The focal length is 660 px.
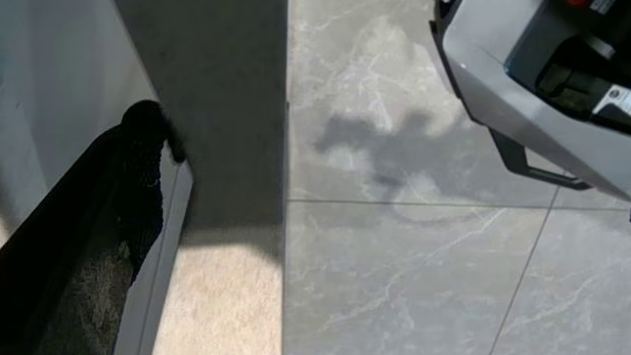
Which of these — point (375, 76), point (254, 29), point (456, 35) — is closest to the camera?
point (254, 29)

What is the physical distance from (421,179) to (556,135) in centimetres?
34.7

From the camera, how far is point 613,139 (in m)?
0.82

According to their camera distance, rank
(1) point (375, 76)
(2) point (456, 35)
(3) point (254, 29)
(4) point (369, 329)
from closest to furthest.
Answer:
(3) point (254, 29)
(2) point (456, 35)
(1) point (375, 76)
(4) point (369, 329)

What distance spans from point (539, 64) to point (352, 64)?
0.32 m

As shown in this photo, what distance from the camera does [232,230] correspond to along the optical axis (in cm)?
12.2

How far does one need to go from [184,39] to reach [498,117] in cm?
76.5

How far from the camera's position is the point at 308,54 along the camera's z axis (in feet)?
3.24

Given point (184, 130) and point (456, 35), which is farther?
point (456, 35)

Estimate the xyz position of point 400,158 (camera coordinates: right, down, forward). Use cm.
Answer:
(14.4, -3.4, 111.3)

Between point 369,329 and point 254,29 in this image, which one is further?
point 369,329

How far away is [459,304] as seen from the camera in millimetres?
1377

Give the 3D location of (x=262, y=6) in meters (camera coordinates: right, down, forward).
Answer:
(-0.008, -0.025, 0.095)

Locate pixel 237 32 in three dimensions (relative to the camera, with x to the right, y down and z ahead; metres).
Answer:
(-0.011, -0.021, 0.097)

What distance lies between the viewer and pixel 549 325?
142.3cm

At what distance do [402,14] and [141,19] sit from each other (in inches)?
34.82

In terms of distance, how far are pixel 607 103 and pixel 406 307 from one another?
0.71 meters

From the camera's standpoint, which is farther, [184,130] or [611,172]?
[611,172]

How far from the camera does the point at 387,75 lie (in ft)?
3.30

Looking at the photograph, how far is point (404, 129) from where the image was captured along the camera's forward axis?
1.07 meters

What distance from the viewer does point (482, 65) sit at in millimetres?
761

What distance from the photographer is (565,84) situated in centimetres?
78.6
